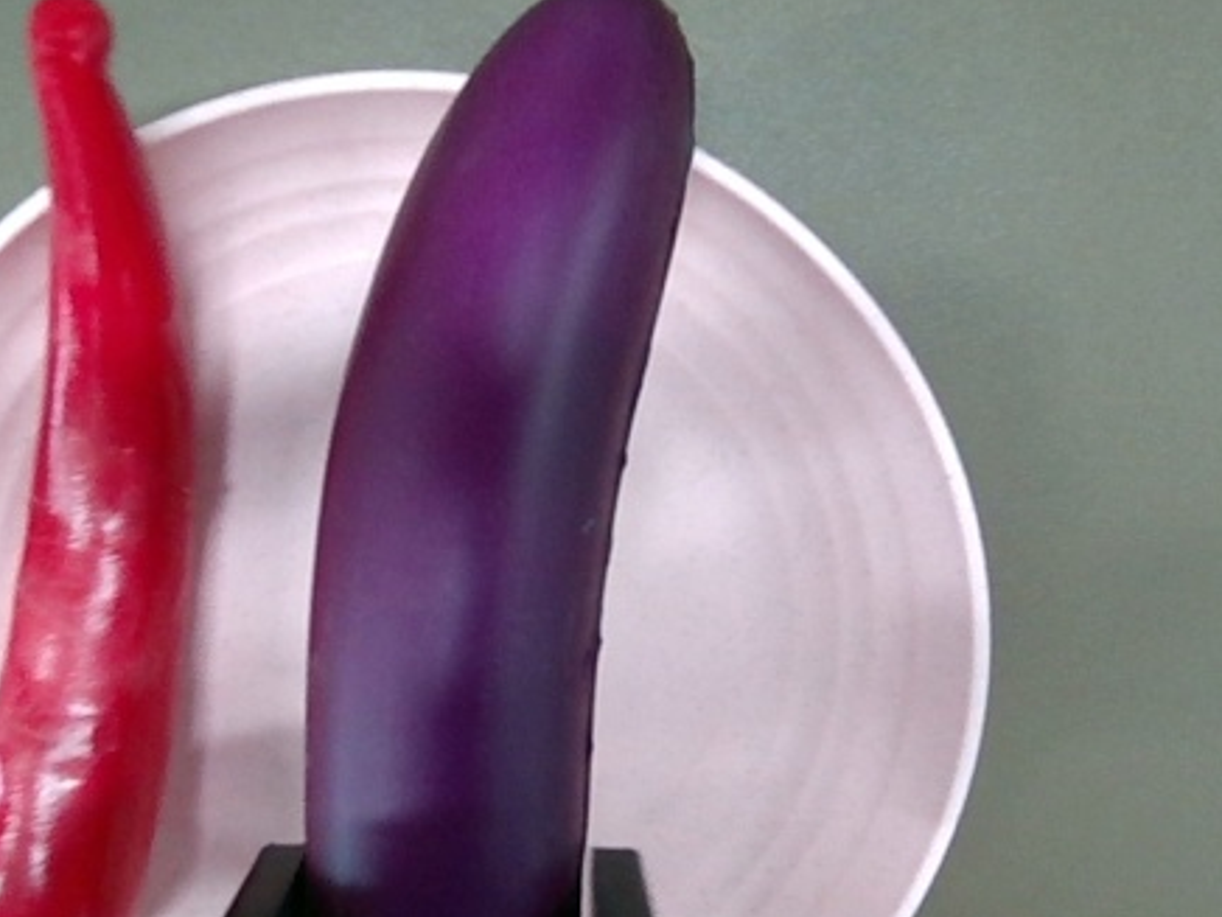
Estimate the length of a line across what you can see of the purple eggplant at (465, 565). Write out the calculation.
True span ~ 3.4 cm
Edge pixels: (319, 548), (603, 582)
Span in the image = sqrt((603 - 319)**2 + (582 - 548)**2) = 286 px
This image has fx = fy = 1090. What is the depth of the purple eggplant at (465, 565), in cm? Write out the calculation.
Distance = focal length * true span / span in the image = 1090 * 3.4 / 286 = 13.0 cm
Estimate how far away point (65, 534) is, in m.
0.174
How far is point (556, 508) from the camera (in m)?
0.122
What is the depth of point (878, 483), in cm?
19.4
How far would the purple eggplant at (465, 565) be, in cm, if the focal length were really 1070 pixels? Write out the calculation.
Distance = focal length * true span / span in the image = 1070 * 3.4 / 286 = 12.7 cm
